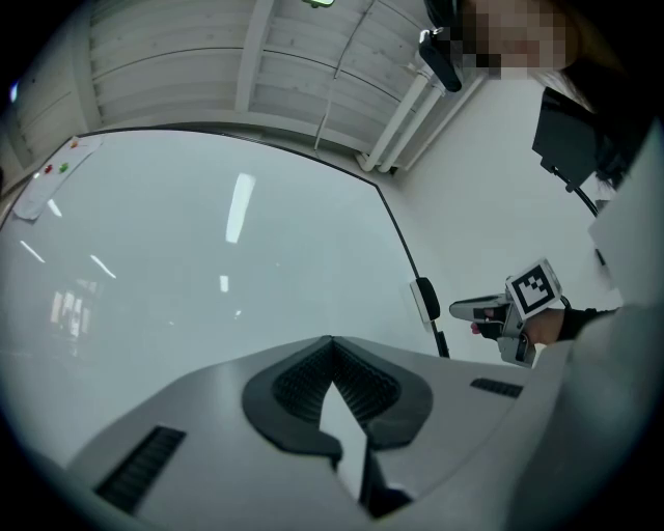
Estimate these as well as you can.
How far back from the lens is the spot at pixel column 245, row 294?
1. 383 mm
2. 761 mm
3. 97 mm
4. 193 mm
4
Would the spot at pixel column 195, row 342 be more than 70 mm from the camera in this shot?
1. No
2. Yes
2
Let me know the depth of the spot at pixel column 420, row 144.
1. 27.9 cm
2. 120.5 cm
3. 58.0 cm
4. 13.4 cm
2
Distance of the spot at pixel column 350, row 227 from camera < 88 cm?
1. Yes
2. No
1
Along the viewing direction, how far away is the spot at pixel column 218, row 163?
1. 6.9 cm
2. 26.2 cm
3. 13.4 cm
2
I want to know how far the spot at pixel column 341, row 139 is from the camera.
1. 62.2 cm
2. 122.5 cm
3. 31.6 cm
2
